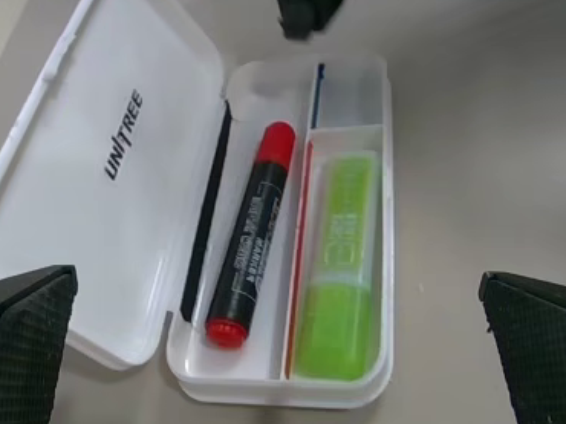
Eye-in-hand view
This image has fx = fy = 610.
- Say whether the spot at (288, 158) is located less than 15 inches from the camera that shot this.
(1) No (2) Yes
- 2
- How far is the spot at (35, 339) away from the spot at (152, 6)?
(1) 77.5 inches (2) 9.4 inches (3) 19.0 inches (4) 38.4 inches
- 2
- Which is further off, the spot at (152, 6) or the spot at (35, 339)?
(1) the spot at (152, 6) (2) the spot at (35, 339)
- 1
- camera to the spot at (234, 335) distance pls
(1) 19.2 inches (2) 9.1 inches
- 2
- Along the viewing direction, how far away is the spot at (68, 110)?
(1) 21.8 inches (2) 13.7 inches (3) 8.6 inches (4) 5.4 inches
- 3
